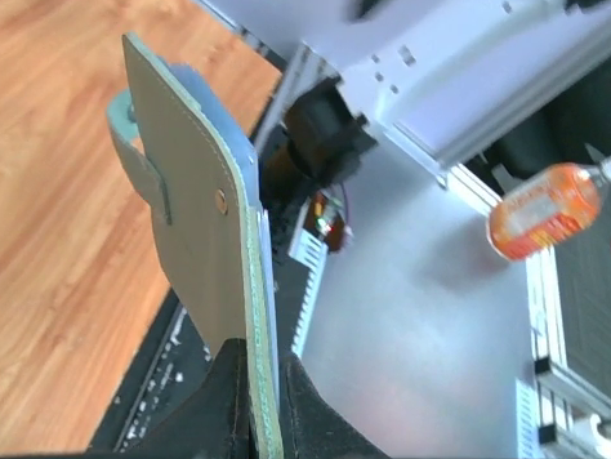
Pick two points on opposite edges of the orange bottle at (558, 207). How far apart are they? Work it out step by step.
True span ≈ 10.2 cm
Opposite edges: (540, 173), (574, 234)
Span in pixels = √((574 − 540)² + (234 − 173)²) = 70 px
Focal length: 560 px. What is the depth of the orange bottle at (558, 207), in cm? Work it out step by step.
Depth = focal length × true span / span in pixels = 560 × 10.2 / 70 = 81.6 cm
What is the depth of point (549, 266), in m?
0.977
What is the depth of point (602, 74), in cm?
233.9
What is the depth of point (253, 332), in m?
0.114
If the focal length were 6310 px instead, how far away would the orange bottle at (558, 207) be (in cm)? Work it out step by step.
Depth = focal length × true span / span in pixels = 6310 × 10.2 / 70 = 919.5 cm
